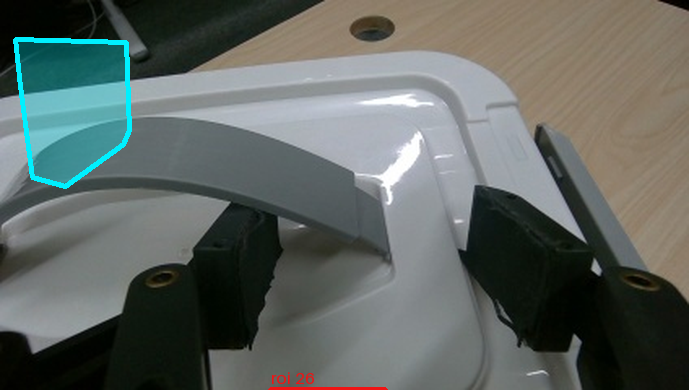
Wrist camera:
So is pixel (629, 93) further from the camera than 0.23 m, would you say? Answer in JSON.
{"result": true}
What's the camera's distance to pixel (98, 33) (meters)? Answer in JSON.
{"result_m": 1.574}
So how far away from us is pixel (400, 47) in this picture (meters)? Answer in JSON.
{"result_m": 0.367}
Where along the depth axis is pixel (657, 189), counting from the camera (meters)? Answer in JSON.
{"result_m": 0.258}
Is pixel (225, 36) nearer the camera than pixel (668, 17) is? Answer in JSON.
{"result": false}
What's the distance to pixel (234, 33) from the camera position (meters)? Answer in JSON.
{"result_m": 1.511}
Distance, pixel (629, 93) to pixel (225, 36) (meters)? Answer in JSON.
{"result_m": 1.536}
